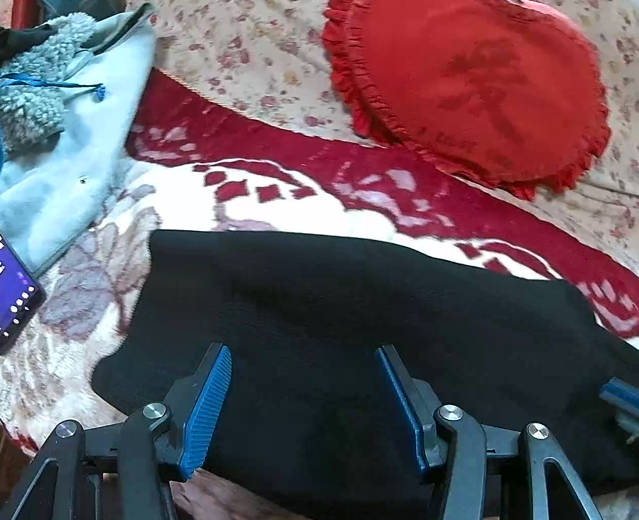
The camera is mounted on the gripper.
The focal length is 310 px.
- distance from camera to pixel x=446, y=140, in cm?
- The camera is 35.7 centimeters from pixel x=446, y=140.
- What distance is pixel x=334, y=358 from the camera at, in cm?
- Somewhere near 14.4 centimeters.
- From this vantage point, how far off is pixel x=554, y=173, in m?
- Its depth is about 0.343 meters.
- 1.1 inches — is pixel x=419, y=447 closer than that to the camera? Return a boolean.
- False
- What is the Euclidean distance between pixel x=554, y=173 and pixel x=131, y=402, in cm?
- Best guess: 51.5 centimeters.
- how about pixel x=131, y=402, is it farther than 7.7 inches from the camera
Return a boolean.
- False
